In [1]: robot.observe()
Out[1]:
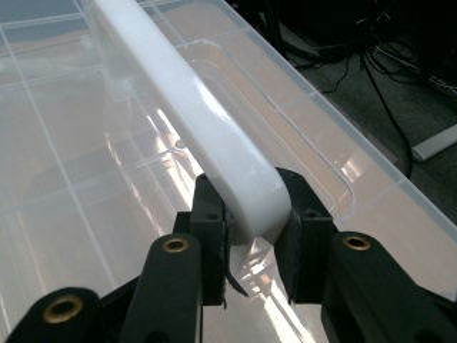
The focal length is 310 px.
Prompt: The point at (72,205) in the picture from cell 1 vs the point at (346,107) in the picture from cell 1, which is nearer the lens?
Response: The point at (72,205) in the picture from cell 1

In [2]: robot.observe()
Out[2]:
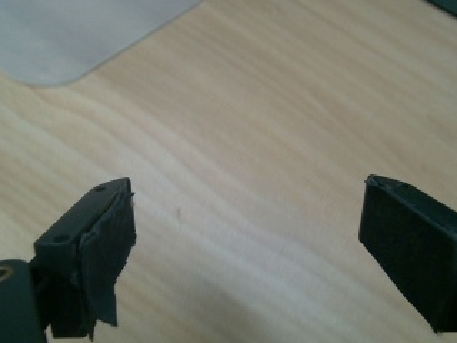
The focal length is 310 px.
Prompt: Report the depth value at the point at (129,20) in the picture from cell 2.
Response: Approximately 0.22 meters

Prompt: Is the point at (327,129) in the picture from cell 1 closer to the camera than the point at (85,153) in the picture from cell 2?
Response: No

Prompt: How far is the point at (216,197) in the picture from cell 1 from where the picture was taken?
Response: Approximately 0.09 meters

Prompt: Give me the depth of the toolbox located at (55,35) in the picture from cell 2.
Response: Approximately 0.19 meters

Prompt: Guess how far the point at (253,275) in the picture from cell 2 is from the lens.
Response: Approximately 0.15 meters

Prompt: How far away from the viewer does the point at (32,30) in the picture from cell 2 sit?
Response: Approximately 0.19 meters

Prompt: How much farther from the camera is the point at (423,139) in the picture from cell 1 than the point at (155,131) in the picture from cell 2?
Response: 1.19 meters

